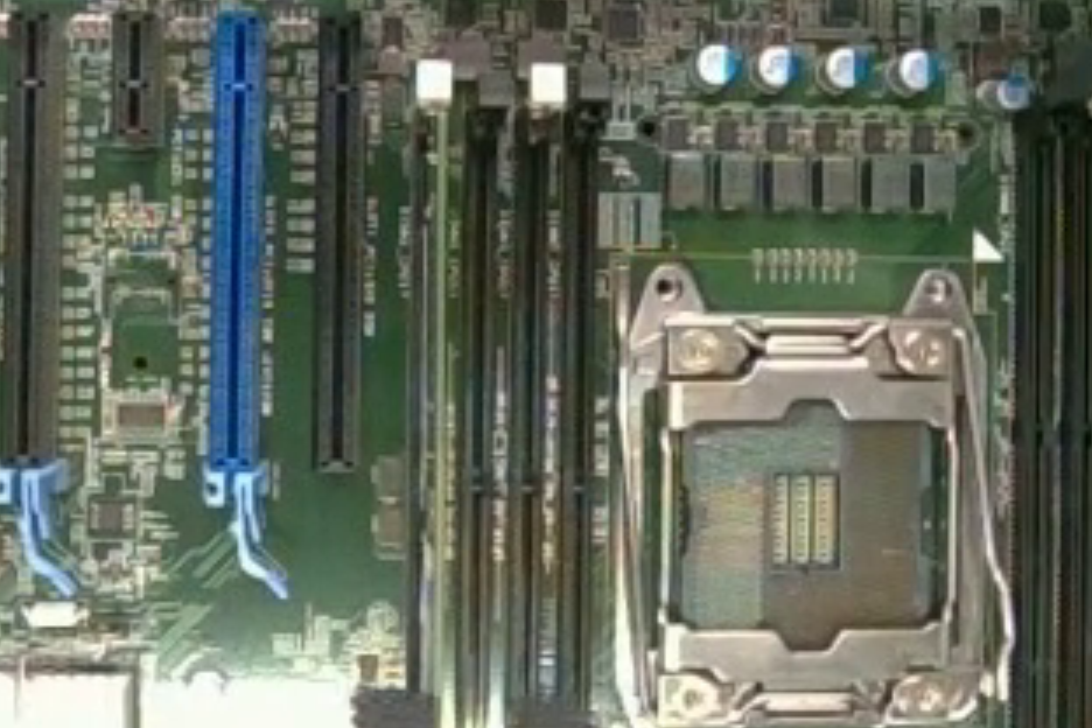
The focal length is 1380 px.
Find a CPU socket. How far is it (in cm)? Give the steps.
Pixel: (806, 519)
Endpoints: (617, 519), (992, 519)
Size in the image = 992 − 617 = 375 px
True size ≈ 7.8 cm
Distance = focal length × true size ÷ size in the image = 1380 × 7.8 ÷ 375 = 28.7 cm
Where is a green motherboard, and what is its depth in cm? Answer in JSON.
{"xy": [418, 92], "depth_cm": 26.6}
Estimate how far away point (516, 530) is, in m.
0.280
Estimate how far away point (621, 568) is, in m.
0.281
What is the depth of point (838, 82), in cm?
27.7
